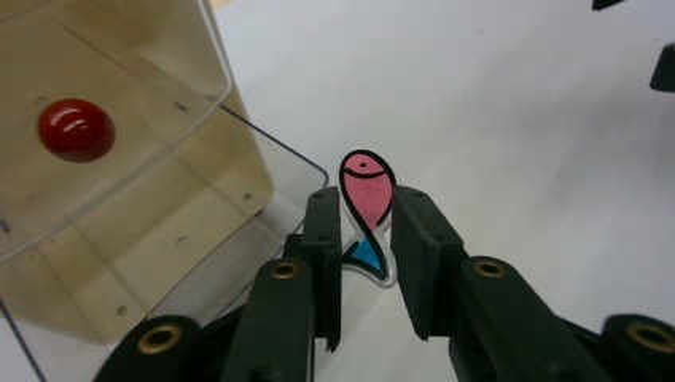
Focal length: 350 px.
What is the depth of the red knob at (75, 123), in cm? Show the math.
Actual size: about 1.7 cm
Opposite edges: (75, 99), (75, 161)
Apparent size = 161 - 99 = 62 px
Depth = focal length * actual size / apparent size = 350 * 1.7 / 62 = 9.6 cm
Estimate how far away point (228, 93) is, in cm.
14.7
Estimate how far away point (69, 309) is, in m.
0.184
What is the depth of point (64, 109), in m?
0.089
